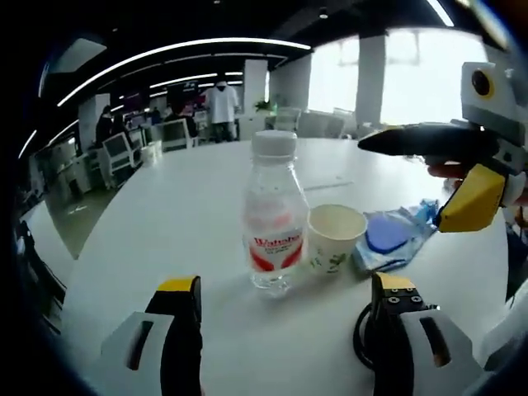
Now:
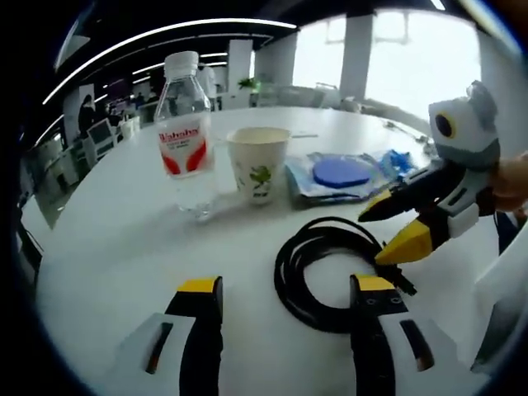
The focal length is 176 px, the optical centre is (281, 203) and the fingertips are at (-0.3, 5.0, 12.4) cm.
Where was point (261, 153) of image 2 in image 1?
[344, 244]
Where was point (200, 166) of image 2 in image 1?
[292, 263]
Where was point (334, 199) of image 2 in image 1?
[387, 267]
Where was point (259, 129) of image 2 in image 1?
[328, 208]
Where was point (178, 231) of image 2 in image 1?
[256, 307]
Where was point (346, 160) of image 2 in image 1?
[388, 218]
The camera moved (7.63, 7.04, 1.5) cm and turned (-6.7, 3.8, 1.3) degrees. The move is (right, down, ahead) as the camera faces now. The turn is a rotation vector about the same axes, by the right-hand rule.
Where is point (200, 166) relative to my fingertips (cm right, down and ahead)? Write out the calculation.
Same point in image 1: (292, 263)
Lens distortion: too large to triangulate
Estimated depth ≈ 14.6 cm
Right of the camera ≈ -7.4 cm
Down from the camera ≈ -3.4 cm
Offset = (right, down, depth) - fingertips = (-7.4, -3.4, 14.6) - (-0.3, 5.0, 12.4) = (-7.1, -8.4, 2.2) cm
Between the fingers? no
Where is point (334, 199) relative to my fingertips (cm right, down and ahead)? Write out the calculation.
Same point in image 1: (387, 267)
Lens distortion: too large to triangulate
Estimated depth ≈ 21.8 cm
Right of the camera ≈ 6.9 cm
Down from the camera ≈ -0.5 cm
Offset = (right, down, depth) - fingertips = (6.9, -0.5, 21.8) - (-0.3, 5.0, 12.4) = (7.2, -5.5, 9.4) cm
Between the fingers? no
